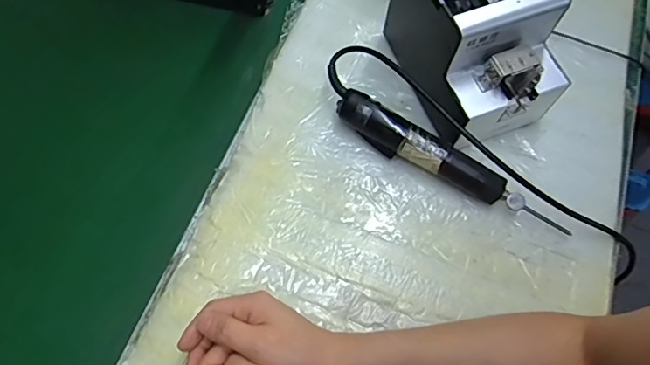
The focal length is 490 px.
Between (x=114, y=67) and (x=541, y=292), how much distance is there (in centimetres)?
63.3

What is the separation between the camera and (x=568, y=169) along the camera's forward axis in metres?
0.565

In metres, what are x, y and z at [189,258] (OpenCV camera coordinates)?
(-0.139, 0.077, 0.504)

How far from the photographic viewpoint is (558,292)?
506mm

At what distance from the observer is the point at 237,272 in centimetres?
49.9

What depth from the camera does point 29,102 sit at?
69.5cm

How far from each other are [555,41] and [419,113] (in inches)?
8.18

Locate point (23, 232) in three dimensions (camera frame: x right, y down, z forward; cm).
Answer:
(-42.4, 7.1, 69.4)

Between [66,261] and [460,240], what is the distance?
0.545m

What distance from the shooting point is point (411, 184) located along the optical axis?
1.794 ft

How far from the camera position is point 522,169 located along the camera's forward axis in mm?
561

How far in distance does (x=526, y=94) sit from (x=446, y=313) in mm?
240

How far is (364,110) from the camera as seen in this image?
1.758ft

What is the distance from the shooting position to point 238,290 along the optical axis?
493mm

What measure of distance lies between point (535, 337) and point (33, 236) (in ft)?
2.156

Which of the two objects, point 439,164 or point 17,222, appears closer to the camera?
point 439,164

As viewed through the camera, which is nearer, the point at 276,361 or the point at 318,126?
the point at 276,361

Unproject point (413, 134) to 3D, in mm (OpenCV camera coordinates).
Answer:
(95, -51, 530)

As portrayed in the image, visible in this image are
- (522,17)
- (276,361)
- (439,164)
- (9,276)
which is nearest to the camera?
(276,361)

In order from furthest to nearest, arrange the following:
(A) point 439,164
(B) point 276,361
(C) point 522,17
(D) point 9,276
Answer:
(D) point 9,276
(A) point 439,164
(C) point 522,17
(B) point 276,361

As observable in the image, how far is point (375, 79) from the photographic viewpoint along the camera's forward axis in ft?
1.969

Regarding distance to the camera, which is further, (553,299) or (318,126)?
(318,126)

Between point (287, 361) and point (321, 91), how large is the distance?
1.049ft
